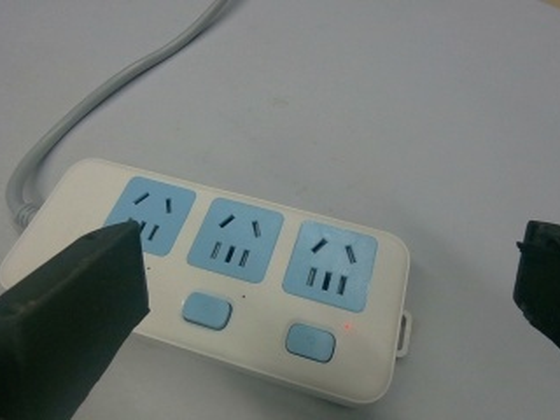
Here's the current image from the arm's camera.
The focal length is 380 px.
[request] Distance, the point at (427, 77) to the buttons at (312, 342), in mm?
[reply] ~198 mm
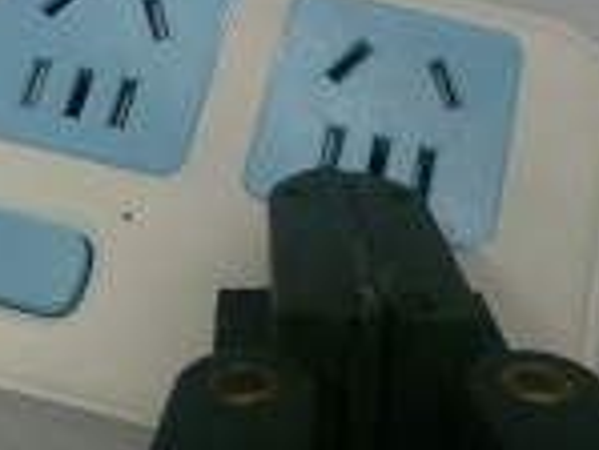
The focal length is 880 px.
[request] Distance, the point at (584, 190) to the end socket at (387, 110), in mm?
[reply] ~29 mm
